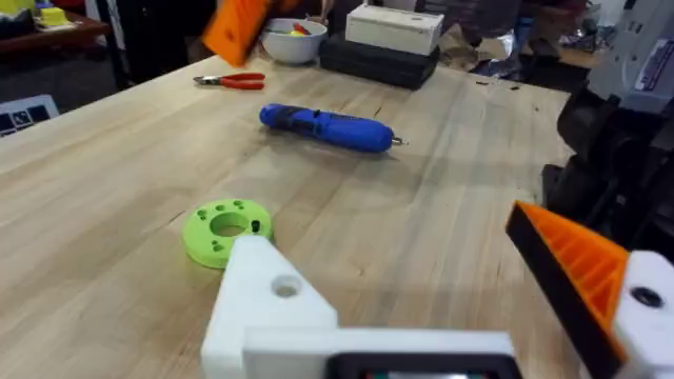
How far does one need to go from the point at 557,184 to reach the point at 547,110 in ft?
1.223

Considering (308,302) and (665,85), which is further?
(665,85)

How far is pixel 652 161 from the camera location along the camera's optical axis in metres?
0.361

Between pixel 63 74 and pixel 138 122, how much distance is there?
3043 mm

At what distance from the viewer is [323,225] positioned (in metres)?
0.428

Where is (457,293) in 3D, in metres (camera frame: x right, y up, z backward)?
(0.118, -0.095, -0.365)

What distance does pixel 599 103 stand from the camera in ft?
1.229

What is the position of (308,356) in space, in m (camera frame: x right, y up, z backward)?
(-0.007, -0.042, -0.099)

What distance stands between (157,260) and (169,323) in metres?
0.076

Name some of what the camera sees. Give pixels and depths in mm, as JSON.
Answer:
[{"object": "bare white holder", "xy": [268, 305], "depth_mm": 121}]

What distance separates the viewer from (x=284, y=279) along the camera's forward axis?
0.441 ft

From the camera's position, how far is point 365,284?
36.4cm

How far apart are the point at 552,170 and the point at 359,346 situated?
1.764ft

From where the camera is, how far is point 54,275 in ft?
1.130

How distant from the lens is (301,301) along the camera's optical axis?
12.4cm

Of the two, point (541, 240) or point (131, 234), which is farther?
point (131, 234)

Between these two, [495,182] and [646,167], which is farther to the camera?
[495,182]

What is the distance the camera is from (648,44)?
1.064 feet
